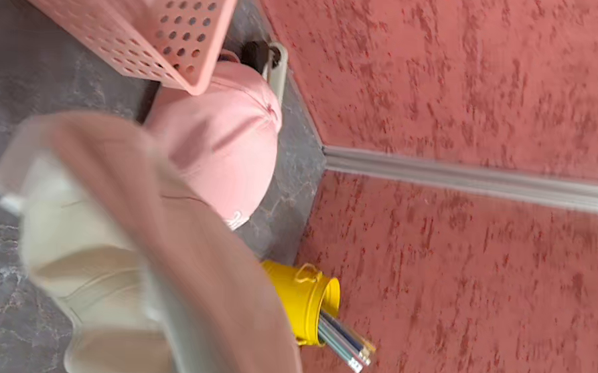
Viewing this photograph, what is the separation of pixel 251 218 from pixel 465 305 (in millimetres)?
383

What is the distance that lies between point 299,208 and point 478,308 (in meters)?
0.33

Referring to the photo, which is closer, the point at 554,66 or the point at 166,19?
the point at 166,19

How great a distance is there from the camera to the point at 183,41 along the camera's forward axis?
0.39 meters

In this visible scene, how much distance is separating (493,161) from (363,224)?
0.25 meters

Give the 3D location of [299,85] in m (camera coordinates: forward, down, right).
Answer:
(0.781, -0.165, -0.001)

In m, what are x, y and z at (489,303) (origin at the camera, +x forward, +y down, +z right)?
(0.758, 0.176, 0.304)

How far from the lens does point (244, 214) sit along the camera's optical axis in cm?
46.0

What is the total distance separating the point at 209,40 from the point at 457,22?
329 millimetres

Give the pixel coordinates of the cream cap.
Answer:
[105, 300]

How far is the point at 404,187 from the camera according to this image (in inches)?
34.74

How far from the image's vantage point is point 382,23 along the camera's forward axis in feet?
1.95

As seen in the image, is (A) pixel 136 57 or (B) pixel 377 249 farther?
(B) pixel 377 249

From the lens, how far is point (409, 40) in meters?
0.61

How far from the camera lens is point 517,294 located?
2.468 ft

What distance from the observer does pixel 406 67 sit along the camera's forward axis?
65.7 cm

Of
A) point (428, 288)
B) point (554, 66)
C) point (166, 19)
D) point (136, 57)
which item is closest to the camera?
point (136, 57)

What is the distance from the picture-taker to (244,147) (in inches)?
16.56
